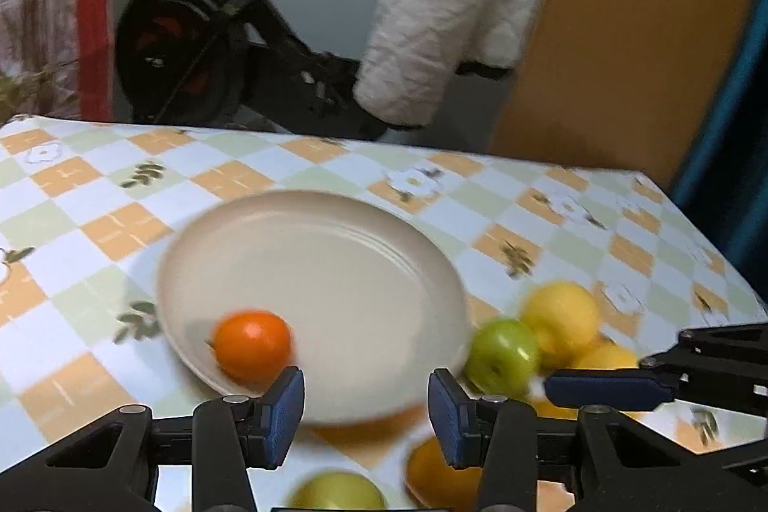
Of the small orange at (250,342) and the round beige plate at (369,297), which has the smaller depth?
the small orange
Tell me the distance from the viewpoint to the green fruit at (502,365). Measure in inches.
10.2 inches
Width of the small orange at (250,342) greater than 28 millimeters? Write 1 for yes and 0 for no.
1
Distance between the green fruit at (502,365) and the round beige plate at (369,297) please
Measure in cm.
10.3 centimeters
